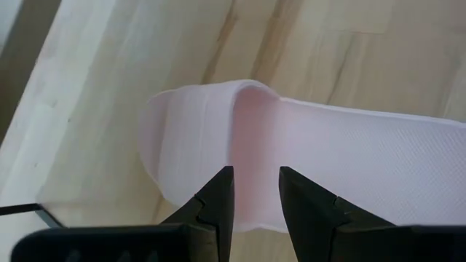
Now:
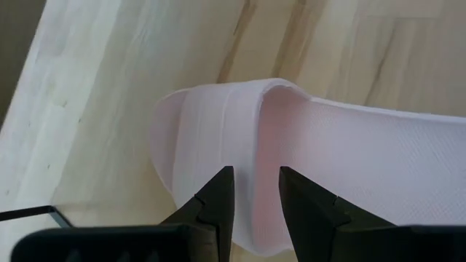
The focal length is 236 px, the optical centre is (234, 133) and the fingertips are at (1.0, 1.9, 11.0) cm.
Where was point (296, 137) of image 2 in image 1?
[269, 132]
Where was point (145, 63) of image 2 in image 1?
[134, 66]
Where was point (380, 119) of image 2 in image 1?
[338, 116]
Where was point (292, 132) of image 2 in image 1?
[265, 127]
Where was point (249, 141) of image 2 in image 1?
[224, 137]
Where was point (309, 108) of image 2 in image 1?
[279, 106]
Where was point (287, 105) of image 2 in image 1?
[259, 104]
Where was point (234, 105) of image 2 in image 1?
[213, 104]
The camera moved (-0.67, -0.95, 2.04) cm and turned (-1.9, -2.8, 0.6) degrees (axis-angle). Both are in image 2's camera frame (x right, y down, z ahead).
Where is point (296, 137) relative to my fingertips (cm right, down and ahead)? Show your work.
In image 1: (269, 132)
Lens distortion: small
Corrected for the turn = (269, 132) rotated by (1.9, 2.8, -0.6) degrees = (281, 124)
Shift in x = 281 − 296 = -15 px
Pixels from centre = 281 − 234 = 47 px
Depth = (focal length × move right − pixels from centre × move ahead) / shift = (236 × (-0.67) − 47 × 2.04) / (-15) = (-158.12 − 95.88) / (-15) = -254 / (-15) = 16.9 cm
Right of the camera = (x − centre x) × depth / focal length = (296 − 234) × 16.9 / 236 = 4.4 cm
Down from the camera = (y − centre y) × depth / focal length = (137 − 133) × 16.9 / 236 = 0.3 cm
Offset = (right, down, depth) − fingertips = (4.4, 0.3, 16.9) − (1.0, 1.9, 11.0) = (3.4, -1.6, 5.9) cm
Between the fingers? no
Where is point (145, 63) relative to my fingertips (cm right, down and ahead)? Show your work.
In image 1: (134, 66)
Lens distortion: small
Corrected for the turn = (134, 66) rotated by (1.9, 2.8, -0.6) degrees = (146, 60)
Shift in y = 60 − 63 = -3 px, too small to triangulate
Depth ≈ 26.2 cm
Right of the camera = (x − centre x) × depth / focal length = (145 − 234) × 26.2 / 236 = -9.9 cm
Down from the camera = (y − centre y) × depth / focal length = (63 − 133) × 26.2 / 236 = -7.8 cm
Offset = (right, down, depth) − fingertips = (-9.9, -7.8, 26.2) − (1.0, 1.9, 11.0) = (-10.9, -9.7, 15.2) cm
Between the fingers? no
